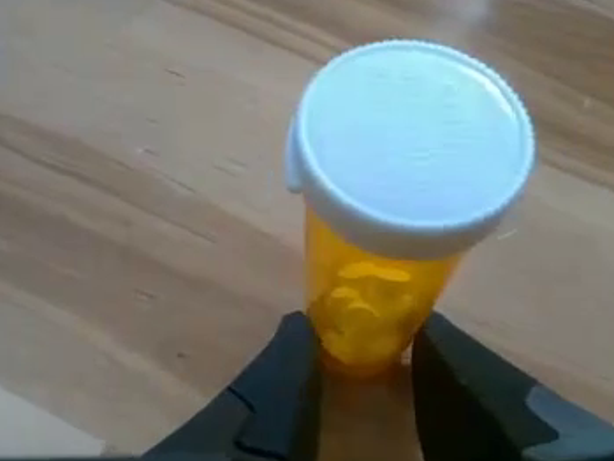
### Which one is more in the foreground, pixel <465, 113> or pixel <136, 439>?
pixel <465, 113>

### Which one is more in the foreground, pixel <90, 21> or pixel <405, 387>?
pixel <405, 387>

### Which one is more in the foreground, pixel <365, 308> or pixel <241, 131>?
pixel <365, 308>

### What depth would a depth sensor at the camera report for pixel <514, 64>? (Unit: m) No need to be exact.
0.15

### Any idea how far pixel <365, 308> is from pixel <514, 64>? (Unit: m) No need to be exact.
0.10

